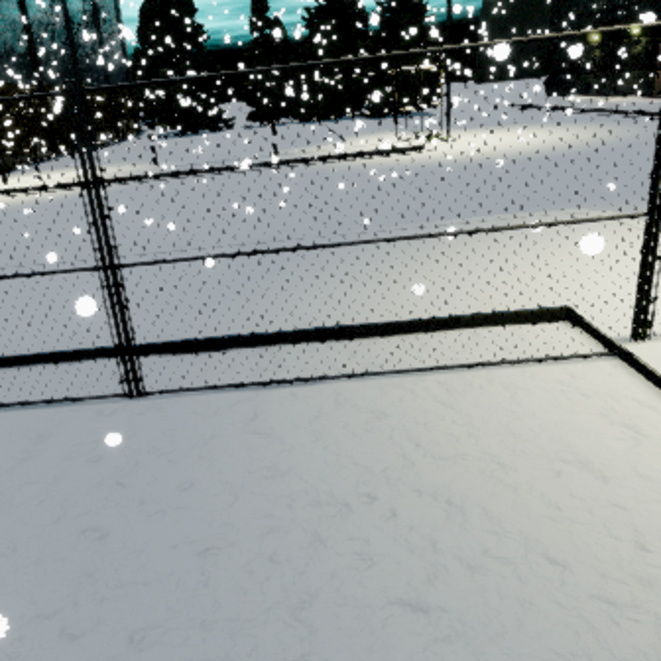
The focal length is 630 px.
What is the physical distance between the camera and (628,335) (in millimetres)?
6856

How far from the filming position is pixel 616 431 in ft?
17.6

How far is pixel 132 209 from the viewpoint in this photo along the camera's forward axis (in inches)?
772

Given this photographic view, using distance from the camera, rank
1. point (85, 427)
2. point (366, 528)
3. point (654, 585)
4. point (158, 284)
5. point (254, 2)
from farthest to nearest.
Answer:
1. point (254, 2)
2. point (158, 284)
3. point (85, 427)
4. point (366, 528)
5. point (654, 585)

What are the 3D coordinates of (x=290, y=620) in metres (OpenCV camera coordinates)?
(-0.25, 1.69, 3.57)

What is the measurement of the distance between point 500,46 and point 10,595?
524cm

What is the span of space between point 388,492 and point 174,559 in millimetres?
1630

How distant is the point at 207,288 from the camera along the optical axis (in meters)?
9.65

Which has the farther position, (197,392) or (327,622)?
(197,392)

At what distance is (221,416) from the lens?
600 centimetres

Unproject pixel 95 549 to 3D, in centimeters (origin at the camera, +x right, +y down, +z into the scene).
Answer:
(-166, 154, 420)

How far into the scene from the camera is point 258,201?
18.9 meters

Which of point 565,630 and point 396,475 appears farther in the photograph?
point 396,475

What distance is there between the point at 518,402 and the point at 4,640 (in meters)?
4.52

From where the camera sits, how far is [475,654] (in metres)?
3.33

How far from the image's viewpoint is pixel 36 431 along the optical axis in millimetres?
5872

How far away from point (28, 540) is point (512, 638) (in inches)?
130

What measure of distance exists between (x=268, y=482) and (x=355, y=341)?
10.2 feet

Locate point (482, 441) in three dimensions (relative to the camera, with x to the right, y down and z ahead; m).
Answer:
(1.23, 0.93, 5.32)

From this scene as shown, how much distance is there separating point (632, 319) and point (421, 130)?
3161 centimetres

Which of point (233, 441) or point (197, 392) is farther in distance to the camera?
point (197, 392)

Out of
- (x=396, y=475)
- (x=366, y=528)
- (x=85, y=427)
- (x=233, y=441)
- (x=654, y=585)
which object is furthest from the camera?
(x=85, y=427)

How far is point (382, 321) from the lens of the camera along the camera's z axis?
7.73 metres
